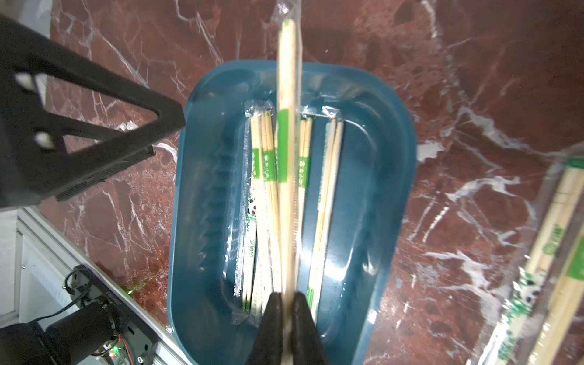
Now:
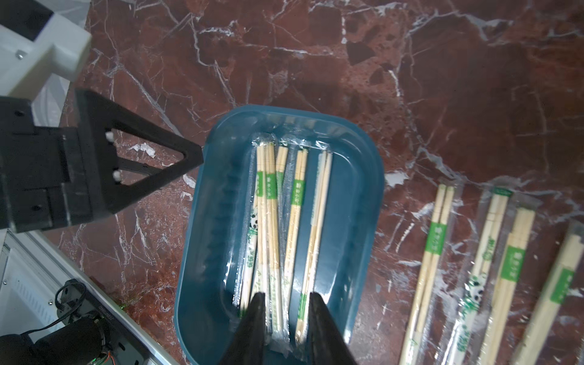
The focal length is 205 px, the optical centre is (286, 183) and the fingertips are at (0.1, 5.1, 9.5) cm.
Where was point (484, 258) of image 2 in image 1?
[544, 251]
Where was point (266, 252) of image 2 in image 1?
[267, 242]
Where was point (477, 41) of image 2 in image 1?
out of view
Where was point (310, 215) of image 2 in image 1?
[316, 199]
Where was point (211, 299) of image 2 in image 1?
[212, 289]
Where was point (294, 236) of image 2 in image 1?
[298, 224]
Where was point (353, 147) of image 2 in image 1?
[370, 113]
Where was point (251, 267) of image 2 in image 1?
[251, 257]
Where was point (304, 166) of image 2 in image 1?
[308, 139]
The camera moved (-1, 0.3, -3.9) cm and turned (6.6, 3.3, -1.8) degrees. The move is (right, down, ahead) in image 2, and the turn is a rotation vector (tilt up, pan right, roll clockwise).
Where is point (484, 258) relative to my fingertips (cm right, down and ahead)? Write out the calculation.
In image 1: (544, 251)
Lens distortion: small
With the camera's turn undone = (544, 251) rotated by (-6.6, -3.3, 1.8) degrees = (524, 281)
Shift in x = 524 - 484 = 40 px
Pixels from centre = 524 - 286 = 238 px
Depth = (focal length × move right - pixels from centre × move ahead) / shift = (205 × (-1) - 238 × (-3.9)) / 40 = (-205 - (-928.2)) / 40 = 723.2 / 40 = 18.1 cm
Right of the camera ≈ 17.5 cm
Down from the camera ≈ 6.2 cm
From the fingertips = (right, down, depth) - fingertips = (17.5, 6.2, 18.1) - (0.1, 5.1, 9.5) = (17.4, 1.1, 8.6) cm
Between the fingers? no
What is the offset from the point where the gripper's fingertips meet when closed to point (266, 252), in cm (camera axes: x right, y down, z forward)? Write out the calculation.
In image 1: (267, 242)
Lens distortion: small
With the camera's turn undone = (267, 242) rotated by (-6.6, -3.3, 1.8) degrees = (252, 268)
Shift in y = 268 - 252 = 16 px
Pixels from centre = 268 - 183 = 85 px
Depth = (focal length × move down - pixels from centre × move ahead) / shift = (205 × 0.3 - 85 × (-3.9)) / 16 = (61.5 - (-331.5)) / 16 = 393 / 16 = 24.6 cm
Right of the camera ≈ -2.4 cm
Down from the camera ≈ 7.8 cm
From the fingertips = (right, down, depth) - fingertips = (-2.4, 7.8, 24.6) - (0.1, 5.1, 9.5) = (-2.5, 2.7, 15.1) cm
Between the fingers? no
